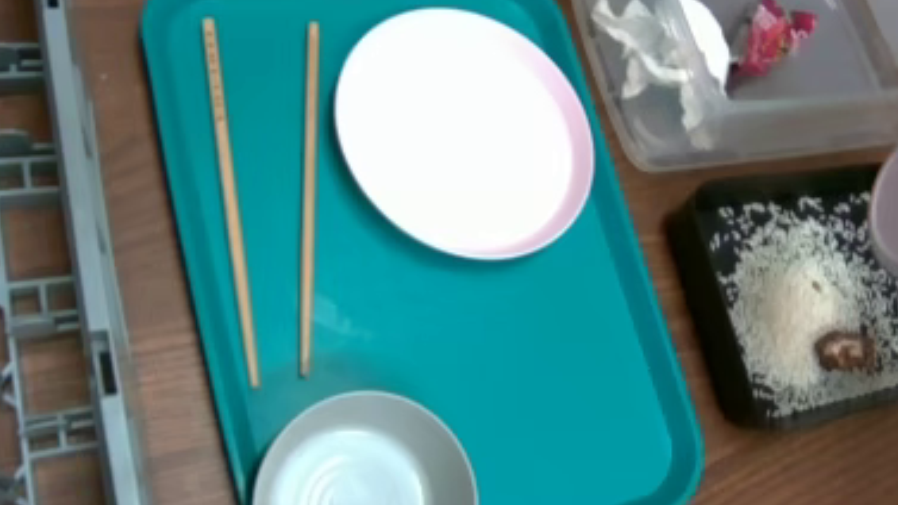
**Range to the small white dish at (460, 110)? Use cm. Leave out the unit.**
54.1

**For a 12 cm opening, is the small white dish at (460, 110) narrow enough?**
No.

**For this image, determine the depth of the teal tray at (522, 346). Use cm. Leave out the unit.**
51.3

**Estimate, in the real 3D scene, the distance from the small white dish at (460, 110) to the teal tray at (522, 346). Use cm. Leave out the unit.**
17.1

